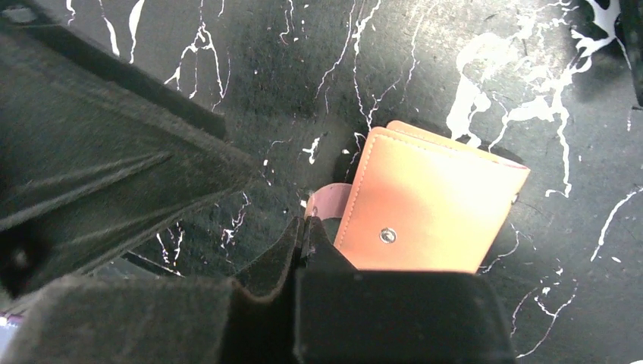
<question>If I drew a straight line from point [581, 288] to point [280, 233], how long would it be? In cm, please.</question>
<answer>17.5cm</answer>
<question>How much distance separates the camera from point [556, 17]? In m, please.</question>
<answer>0.143m</answer>
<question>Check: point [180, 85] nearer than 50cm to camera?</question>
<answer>yep</answer>
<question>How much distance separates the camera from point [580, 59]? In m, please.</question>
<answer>0.146m</answer>
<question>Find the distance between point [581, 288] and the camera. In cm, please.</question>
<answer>17.7cm</answer>
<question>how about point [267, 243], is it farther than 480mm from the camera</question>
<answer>nope</answer>
